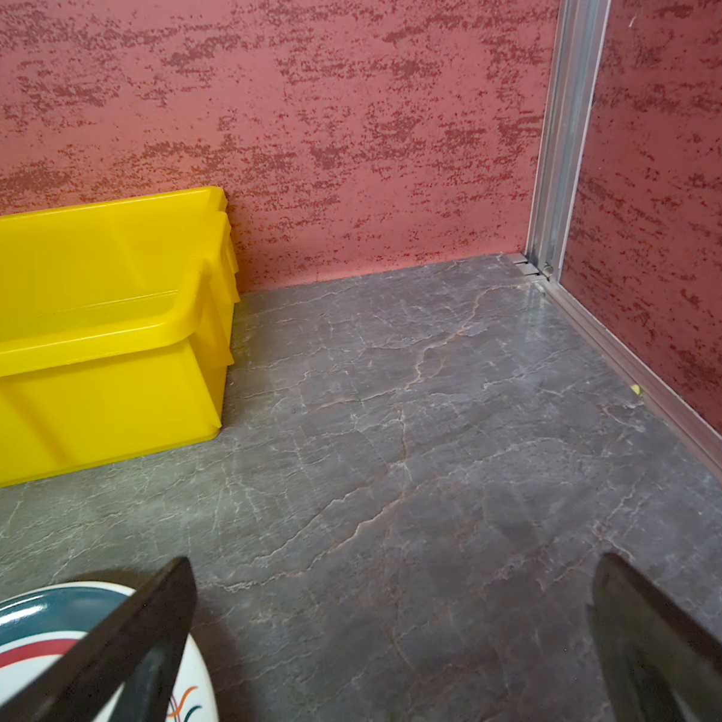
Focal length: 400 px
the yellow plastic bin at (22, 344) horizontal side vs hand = left
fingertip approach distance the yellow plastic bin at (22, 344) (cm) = 12.4
